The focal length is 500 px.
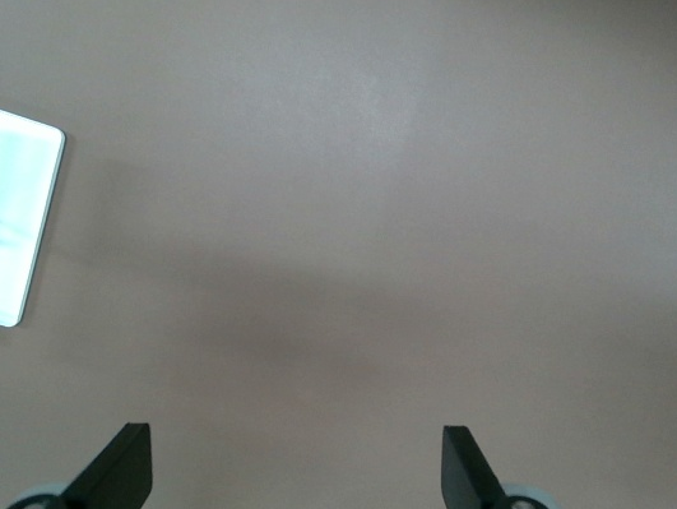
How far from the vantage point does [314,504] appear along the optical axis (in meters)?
0.621

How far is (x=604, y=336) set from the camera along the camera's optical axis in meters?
0.594

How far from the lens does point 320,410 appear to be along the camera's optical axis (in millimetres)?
600

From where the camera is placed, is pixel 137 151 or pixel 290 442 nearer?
pixel 137 151

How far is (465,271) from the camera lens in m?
0.576

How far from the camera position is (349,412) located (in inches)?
23.68

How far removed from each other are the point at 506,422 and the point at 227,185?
1.442 feet

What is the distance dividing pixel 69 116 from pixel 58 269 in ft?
0.572

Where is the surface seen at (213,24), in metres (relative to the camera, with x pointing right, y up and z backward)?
(-0.135, 0.247, -0.524)

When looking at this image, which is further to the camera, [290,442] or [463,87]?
[290,442]

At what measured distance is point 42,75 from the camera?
527 millimetres

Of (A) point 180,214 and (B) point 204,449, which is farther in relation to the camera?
(B) point 204,449

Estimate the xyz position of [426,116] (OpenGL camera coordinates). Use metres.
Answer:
(0.097, 0.152, -0.546)

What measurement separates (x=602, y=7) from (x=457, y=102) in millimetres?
185

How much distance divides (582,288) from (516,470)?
0.240 metres

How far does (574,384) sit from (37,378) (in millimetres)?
648

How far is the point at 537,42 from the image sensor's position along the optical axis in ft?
1.760

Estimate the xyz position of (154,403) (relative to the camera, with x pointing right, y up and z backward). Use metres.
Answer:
(-0.222, -0.180, -0.593)

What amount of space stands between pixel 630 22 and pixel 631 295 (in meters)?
0.306

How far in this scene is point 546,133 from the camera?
55.3 cm

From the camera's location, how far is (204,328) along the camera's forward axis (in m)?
0.579
